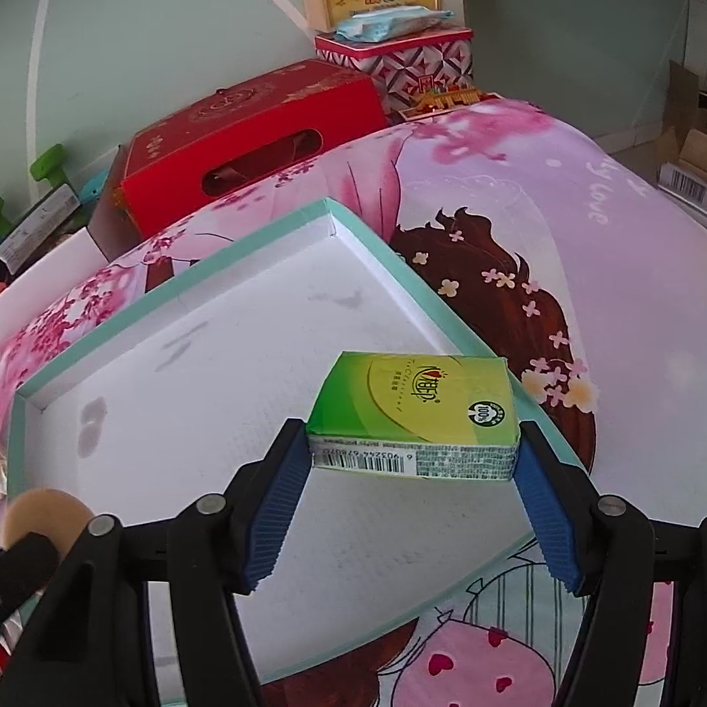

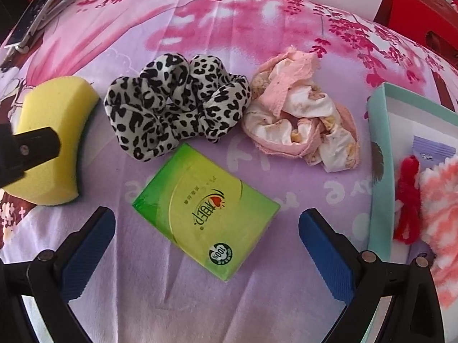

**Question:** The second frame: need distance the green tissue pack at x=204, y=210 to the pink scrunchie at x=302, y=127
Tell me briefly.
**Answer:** Roughly 0.070 m in a straight line.

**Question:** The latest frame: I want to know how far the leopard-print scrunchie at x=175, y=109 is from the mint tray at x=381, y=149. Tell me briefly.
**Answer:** Roughly 0.140 m.

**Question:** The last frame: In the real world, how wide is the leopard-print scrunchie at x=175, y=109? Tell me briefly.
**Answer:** Something like 0.056 m.

